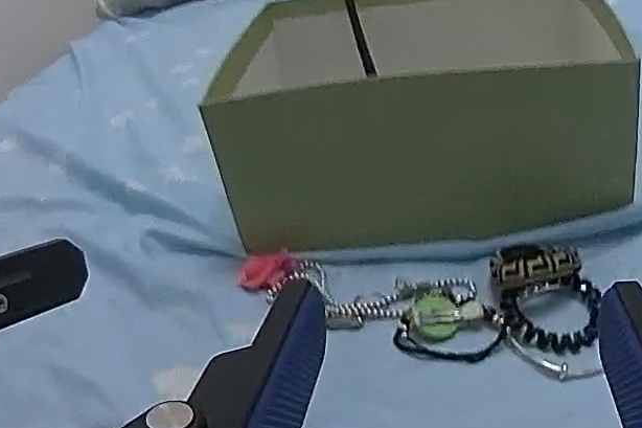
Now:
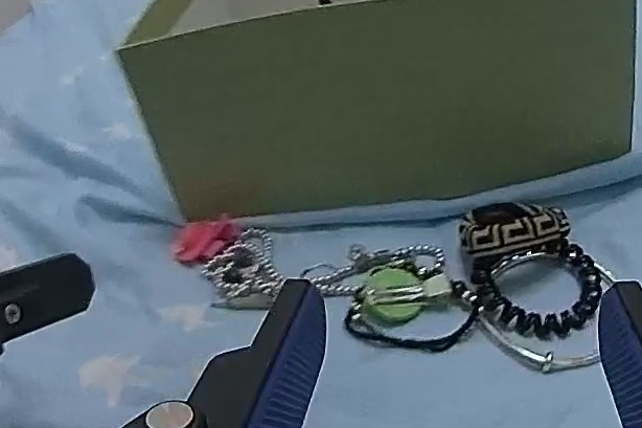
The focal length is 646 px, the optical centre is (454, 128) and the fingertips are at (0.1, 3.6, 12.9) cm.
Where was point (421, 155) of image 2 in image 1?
[456, 204]
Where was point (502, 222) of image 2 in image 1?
[526, 259]
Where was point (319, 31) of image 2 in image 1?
[369, 100]
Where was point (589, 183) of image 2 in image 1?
[598, 228]
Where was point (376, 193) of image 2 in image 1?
[417, 233]
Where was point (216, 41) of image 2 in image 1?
[279, 105]
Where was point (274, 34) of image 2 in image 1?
[330, 101]
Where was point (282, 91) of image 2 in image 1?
[341, 148]
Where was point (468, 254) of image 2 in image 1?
[497, 285]
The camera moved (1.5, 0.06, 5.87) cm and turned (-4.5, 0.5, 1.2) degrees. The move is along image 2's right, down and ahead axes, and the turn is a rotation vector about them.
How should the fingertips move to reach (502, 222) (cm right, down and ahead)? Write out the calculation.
In image 1: (526, 259)
Lens distortion: small
Corrected for the turn = (526, 259) rotated by (4.5, -0.5, -1.2) degrees = (522, 205)
Disparity in x = 522 - 502 = 20 px
Pixels from centre = 522 - 454 = 68 px
Depth = (focal length × move right - pixels from centre × move ahead) / disparity = (646 × 1.5 - 68 × 5.87) / 20 = (969 - 399.16) / 20 = 569.84 / 20 = 28.5 cm
Right of the camera = (x - centre x) × depth / focal length = (502 - 454) × 28.5 / 646 = 2.1 cm
Down from the camera = (y - centre y) × depth / focal length = (222 - 128) × 28.5 / 646 = 4.1 cm
From the fingertips = (right, down, depth) - fingertips = (2.1, 4.1, 28.5) - (0.1, 3.6, 12.9) = (2.0, 0.5, 15.6) cm
Would the fingertips close on that exact spot? no
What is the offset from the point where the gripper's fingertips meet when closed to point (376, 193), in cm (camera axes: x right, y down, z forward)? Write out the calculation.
In image 1: (417, 233)
Lens distortion: small
Corrected for the turn = (417, 233) rotated by (4.5, -0.5, -1.2) degrees = (413, 182)
Disparity in x = 413 - 376 = 37 px
Pixels from centre = 413 - 454 = -41 px
Depth = (focal length × move right - pixels from centre × move ahead) / disparity = (646 × 1.5 - (-41) × 5.87) / 37 = (969 - (-240.67)) / 37 = 1209.67 / 37 = 32.7 cm
Right of the camera = (x - centre x) × depth / focal length = (376 - 454) × 32.7 / 646 = -3.9 cm
Down from the camera = (y - centre y) × depth / focal length = (193 - 128) × 32.7 / 646 = 3.3 cm
From the fingertips = (right, down, depth) - fingertips = (-3.9, 3.3, 32.7) - (0.1, 3.6, 12.9) = (-4.0, -0.3, 19.8) cm
Would the fingertips close on that exact spot? no
